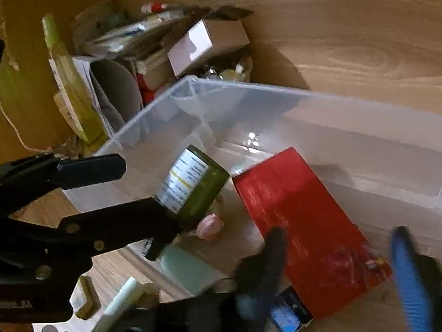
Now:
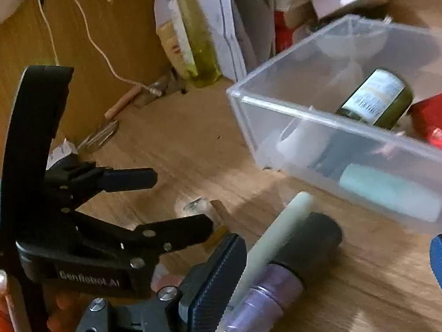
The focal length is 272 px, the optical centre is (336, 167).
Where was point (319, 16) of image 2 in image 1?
[176, 74]
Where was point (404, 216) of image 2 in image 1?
hidden
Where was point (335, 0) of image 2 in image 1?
[185, 55]
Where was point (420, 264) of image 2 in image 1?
out of view
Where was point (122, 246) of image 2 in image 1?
on the gripper
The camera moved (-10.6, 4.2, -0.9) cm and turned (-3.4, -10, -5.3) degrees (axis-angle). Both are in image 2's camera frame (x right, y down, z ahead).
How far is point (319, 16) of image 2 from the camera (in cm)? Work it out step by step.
Match in image 1: (176, 74)
Lens distortion: too large to triangulate
Depth by eye ≈ 28.9 cm
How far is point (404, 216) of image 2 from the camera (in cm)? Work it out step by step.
Match in image 1: hidden, so can't triangulate
Depth by eye ≈ 16.6 cm
